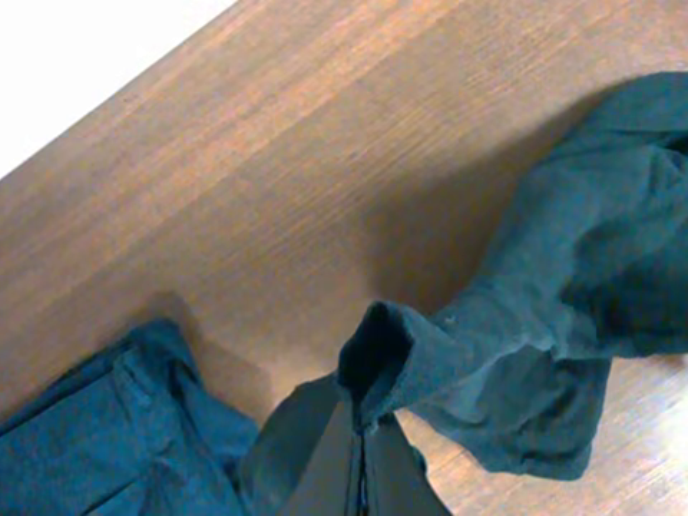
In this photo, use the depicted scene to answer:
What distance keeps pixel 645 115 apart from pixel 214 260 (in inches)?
16.03

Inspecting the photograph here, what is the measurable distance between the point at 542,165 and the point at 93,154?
43.9cm

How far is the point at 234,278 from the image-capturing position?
44.9 centimetres

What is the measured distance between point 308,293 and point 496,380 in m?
0.182

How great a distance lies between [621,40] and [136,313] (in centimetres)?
52.3

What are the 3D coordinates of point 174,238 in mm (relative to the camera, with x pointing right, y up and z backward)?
(-165, 19, -464)

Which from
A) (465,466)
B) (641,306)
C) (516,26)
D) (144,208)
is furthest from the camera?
(144,208)

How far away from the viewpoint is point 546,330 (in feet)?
1.131

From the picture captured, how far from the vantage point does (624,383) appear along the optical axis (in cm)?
38.0

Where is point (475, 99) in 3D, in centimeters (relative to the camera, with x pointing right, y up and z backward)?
(12.2, 14.8, -42.7)

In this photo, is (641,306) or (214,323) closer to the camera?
(641,306)

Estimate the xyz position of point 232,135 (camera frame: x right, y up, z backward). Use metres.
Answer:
(-0.109, 0.121, -0.465)

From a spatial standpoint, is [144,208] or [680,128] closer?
[680,128]

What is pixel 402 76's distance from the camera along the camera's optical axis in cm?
44.1

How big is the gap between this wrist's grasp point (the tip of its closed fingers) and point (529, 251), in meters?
0.301

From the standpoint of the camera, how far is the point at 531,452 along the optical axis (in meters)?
0.361

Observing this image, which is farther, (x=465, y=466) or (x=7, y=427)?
(x=7, y=427)

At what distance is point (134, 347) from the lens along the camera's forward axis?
42.2 centimetres

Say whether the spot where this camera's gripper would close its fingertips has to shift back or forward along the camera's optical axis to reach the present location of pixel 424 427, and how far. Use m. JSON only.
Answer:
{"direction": "forward", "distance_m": 0.309}

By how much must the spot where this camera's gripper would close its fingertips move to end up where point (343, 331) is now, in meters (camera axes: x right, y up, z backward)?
(-0.005, -0.033, -0.331)

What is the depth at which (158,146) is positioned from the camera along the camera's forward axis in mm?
477

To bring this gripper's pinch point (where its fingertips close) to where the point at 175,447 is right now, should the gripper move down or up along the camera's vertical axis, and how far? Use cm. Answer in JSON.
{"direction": "down", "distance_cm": 12.7}

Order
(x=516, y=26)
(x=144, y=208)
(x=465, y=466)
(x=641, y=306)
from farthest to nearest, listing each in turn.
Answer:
(x=144, y=208)
(x=516, y=26)
(x=465, y=466)
(x=641, y=306)

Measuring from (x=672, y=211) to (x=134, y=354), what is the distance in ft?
1.531

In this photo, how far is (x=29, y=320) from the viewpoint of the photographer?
1.579ft

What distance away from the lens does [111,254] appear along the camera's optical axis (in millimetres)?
474

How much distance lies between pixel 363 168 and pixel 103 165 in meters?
0.267
